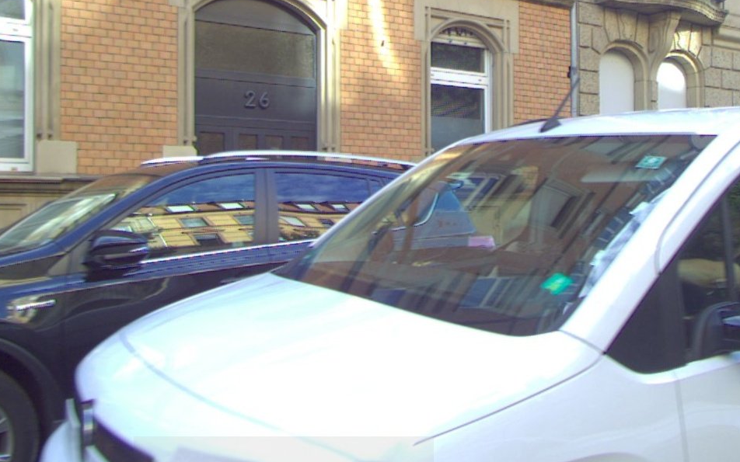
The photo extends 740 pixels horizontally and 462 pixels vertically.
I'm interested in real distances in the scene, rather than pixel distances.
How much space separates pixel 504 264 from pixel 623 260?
1.82 meters

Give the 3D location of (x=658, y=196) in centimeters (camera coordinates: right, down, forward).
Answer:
(77, -9, 205)

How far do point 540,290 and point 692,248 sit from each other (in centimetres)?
134

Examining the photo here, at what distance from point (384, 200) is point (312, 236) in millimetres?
331

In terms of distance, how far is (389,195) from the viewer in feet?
10.7

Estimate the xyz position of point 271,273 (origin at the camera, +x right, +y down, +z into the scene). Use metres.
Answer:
(-0.38, 0.16, 3.01)

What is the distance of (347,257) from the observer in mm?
3156

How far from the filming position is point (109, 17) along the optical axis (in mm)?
7392

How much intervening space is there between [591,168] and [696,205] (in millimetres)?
572

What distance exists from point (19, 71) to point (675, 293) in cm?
656

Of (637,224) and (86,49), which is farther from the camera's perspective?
(86,49)

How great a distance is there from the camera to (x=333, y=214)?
3.07 m

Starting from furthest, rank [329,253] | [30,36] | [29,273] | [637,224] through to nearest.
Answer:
[30,36]
[29,273]
[329,253]
[637,224]

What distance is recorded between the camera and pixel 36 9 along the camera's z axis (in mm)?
7050

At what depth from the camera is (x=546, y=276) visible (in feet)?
11.5

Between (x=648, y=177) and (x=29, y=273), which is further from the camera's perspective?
(x=29, y=273)

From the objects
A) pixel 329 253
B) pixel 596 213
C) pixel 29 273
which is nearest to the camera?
pixel 329 253

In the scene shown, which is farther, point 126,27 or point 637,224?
point 126,27

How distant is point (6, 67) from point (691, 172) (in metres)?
7.11

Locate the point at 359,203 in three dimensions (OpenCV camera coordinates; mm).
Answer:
(-45, -112, 3246)

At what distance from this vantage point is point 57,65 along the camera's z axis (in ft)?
23.4

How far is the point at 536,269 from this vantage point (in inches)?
142

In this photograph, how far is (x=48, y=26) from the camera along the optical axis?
23.2 ft
